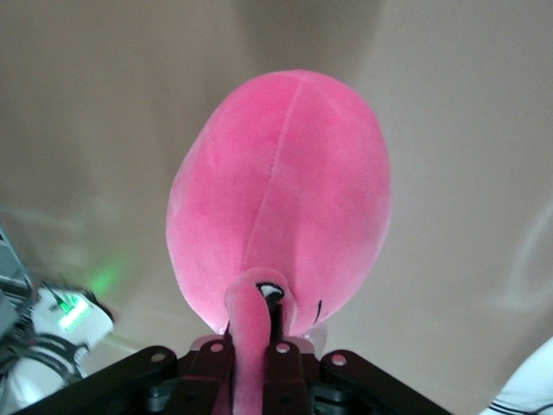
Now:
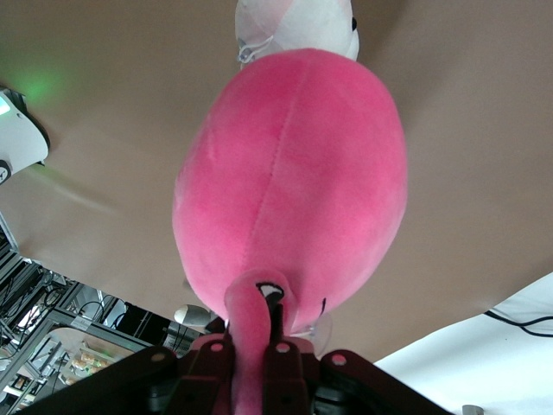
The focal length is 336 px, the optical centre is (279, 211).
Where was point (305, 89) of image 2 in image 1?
moved
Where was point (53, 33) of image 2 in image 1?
[110, 259]
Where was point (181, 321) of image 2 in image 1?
out of view
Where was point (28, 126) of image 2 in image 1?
[97, 312]
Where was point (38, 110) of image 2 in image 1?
[104, 298]
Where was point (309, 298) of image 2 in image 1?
moved
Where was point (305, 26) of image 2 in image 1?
hidden
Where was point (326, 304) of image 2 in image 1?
moved
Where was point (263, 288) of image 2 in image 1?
moved
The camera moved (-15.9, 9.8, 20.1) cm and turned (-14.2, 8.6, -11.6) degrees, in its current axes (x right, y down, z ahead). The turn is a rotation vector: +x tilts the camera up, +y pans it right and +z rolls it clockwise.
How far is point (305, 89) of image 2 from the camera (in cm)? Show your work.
Same point in image 1: it moved, so can't triangulate
Estimated depth ≈ 16.0 cm
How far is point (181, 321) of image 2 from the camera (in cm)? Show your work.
Same point in image 1: out of view, so can't triangulate
Estimated depth ≈ 94.6 cm
